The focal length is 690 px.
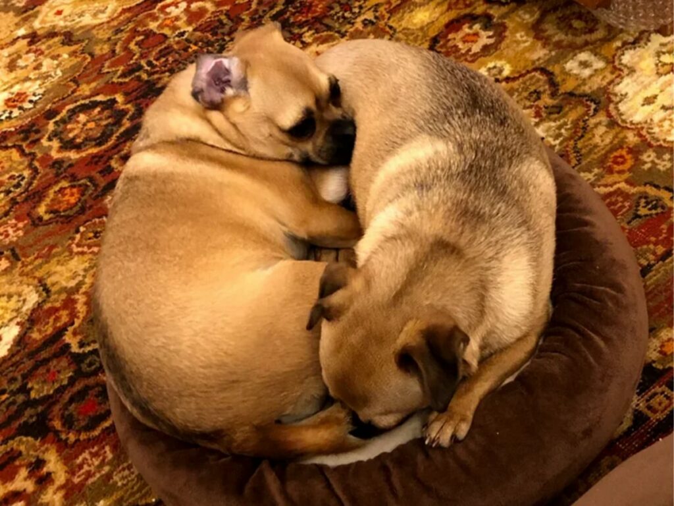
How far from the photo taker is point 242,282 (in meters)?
2.16

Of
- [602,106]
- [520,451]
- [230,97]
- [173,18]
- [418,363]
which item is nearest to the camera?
[418,363]

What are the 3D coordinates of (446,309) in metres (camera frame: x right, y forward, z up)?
(0.29, 1.81, -0.15)

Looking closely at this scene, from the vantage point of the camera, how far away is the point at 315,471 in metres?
2.11

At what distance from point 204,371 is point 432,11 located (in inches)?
110

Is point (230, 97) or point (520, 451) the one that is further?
point (230, 97)

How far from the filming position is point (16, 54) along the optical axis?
458 centimetres

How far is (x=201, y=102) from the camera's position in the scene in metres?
2.61

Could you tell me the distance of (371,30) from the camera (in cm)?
397

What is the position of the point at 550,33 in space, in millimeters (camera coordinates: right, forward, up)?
(1131, 3633, 1159)

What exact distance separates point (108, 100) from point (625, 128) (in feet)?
9.31

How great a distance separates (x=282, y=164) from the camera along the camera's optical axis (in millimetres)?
2674

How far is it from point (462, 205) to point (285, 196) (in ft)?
2.52

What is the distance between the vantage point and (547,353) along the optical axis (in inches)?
87.6

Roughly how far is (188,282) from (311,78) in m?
0.92

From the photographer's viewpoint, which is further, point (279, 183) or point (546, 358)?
point (279, 183)

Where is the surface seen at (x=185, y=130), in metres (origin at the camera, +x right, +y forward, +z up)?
(-0.59, 2.66, 0.48)

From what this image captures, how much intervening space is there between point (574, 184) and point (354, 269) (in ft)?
3.81

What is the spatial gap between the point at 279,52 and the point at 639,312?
1580mm

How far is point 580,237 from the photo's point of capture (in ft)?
8.15

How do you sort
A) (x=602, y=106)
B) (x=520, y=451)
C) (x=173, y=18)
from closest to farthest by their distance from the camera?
(x=520, y=451)
(x=602, y=106)
(x=173, y=18)

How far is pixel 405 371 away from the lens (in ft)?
5.70
